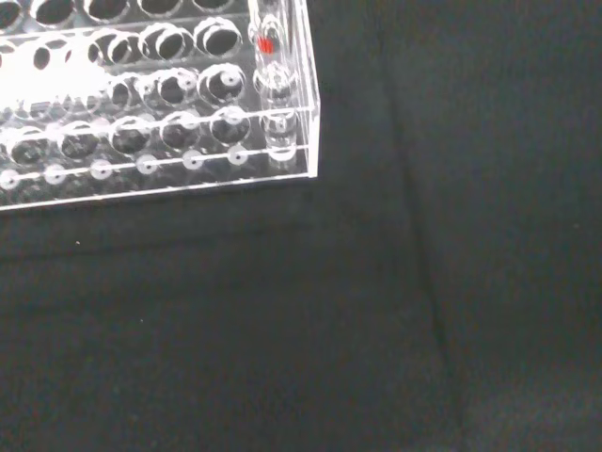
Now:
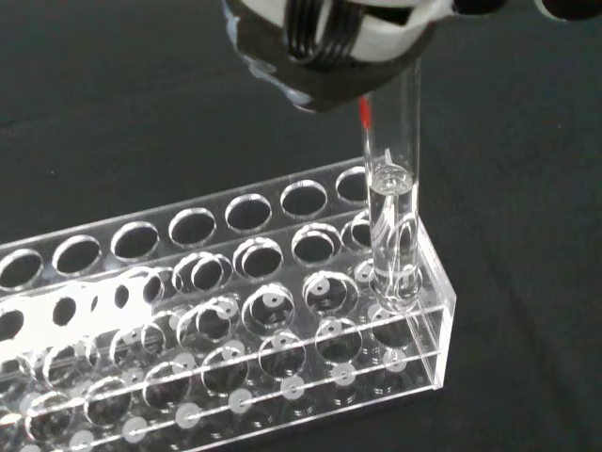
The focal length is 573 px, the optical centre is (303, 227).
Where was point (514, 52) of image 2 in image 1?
out of view
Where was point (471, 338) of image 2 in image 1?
[349, 140]
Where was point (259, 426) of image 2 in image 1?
[162, 185]
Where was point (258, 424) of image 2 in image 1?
[161, 184]
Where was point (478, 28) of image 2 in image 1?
out of view
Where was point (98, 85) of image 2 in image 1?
out of view
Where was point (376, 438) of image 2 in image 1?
[255, 206]
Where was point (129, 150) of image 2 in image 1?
out of view
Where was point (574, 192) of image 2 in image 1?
[475, 23]
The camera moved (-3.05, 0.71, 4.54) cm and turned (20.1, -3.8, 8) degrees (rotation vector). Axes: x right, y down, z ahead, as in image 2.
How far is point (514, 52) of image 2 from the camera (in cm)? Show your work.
Match in image 1: out of view, so can't triangulate
Depth ≈ 39.4 cm
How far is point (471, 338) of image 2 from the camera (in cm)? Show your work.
Match in image 1: (349, 140)
Lens distortion: small
Without the rotation = (349, 140) rotated by (-20.1, 3.8, -8) degrees = (390, 334)
Disparity in x = 390 − 471 = -81 px
Pixels from centre = 390 − 303 = 87 px
Depth = (focal length × move right − pixels from centre × move ahead) ÷ disparity = (573 × (-3.05) − 87 × 4.54) ÷ (-81) = (-1747.65 − 394.98) ÷ (-81) = -2142.63 ÷ (-81) = 26.5 cm
